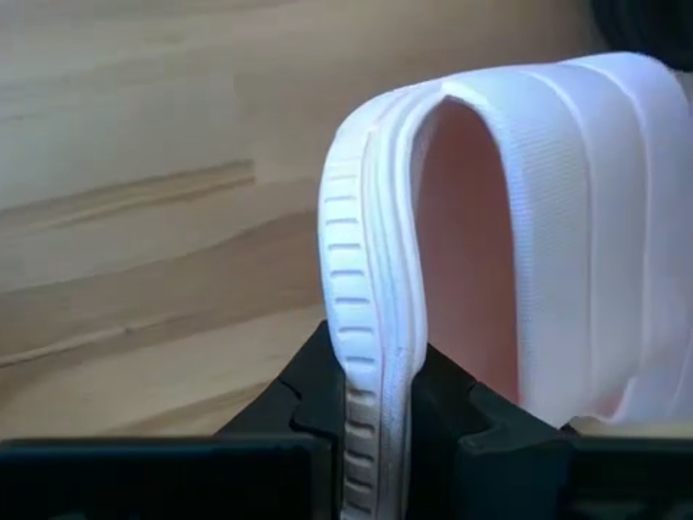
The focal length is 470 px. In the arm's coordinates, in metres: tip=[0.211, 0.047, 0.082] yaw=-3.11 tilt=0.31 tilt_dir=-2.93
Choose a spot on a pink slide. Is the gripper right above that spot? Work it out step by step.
Pink slide: pixel (532, 201)
Going straight down, the gripper lands at: (282, 245)
Error right in the picture ≈ 0.036 m
Error up in the picture ≈ 0.033 m
Picture right, in the arm's axes = (cos(yaw), sin(yaw)) = (cos(-3.11), sin(-3.11)) = (-1.000, -0.032)
Picture up, in the arm's axes = (-sin(yaw), cos(yaw)) = (0.032, -1.000)
Move = error right × picture right + error up × picture up = 0.036 × (-1.000, -0.032) + 0.033 × (0.032, -1.000) = (-0.035, -0.034) m
New position = tip + move = (0.211, 0.047) + (-0.035, -0.034) = (0.176, 0.013) m
Distance to move = √((-0.035)² + (-0.034)²) = 0.049 m
Lined up (within 0.02 m)? 0.049 ≥ 0.02, so no
